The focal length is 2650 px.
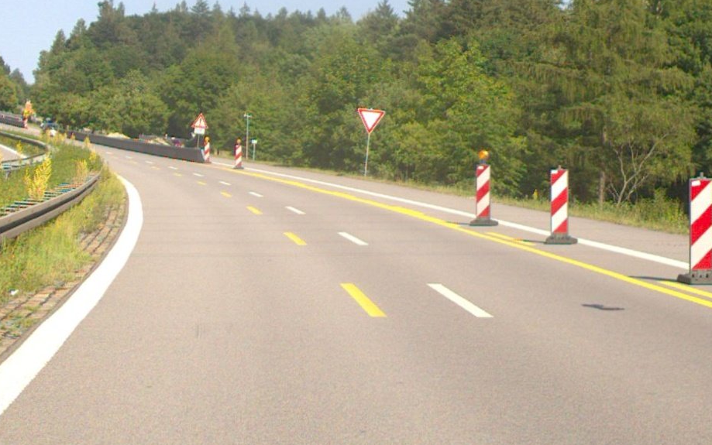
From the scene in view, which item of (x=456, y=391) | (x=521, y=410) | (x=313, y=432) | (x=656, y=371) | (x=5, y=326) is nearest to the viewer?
(x=313, y=432)

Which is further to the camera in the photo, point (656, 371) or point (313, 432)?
point (656, 371)

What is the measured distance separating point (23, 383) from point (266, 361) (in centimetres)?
249

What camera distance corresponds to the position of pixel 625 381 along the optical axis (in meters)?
17.8

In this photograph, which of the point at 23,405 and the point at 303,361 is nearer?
the point at 23,405

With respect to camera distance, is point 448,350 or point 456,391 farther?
point 448,350

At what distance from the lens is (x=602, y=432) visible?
1464cm

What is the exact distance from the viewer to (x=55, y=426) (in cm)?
1480

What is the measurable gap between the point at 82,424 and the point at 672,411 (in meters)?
3.55

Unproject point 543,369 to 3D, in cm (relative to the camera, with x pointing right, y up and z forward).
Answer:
(132, -103, 1880)

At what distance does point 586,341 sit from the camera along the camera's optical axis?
70.6 feet

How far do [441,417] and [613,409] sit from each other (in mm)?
1152

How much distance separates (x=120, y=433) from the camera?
47.4 ft

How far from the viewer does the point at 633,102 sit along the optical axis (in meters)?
79.7

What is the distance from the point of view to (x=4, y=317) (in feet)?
75.8

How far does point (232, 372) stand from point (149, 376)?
623 millimetres

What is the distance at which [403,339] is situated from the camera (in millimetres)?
21655

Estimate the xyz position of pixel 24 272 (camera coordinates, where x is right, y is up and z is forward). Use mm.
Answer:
(-3421, -509, 27319)

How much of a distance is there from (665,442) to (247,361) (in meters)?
5.62

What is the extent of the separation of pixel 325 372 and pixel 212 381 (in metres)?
1.18

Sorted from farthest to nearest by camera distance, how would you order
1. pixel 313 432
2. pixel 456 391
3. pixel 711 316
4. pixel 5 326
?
pixel 711 316 > pixel 5 326 > pixel 456 391 > pixel 313 432

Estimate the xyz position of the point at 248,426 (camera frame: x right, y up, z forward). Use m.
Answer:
(-0.60, -1.14, 14.87)

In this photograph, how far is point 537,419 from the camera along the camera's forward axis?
50.4 ft
